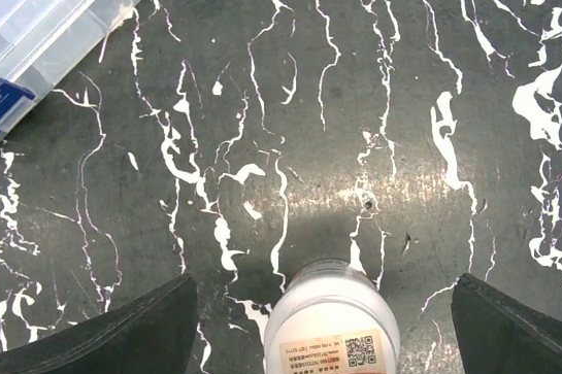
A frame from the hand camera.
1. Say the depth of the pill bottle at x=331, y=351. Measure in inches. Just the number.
5.1
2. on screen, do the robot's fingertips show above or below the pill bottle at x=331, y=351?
above
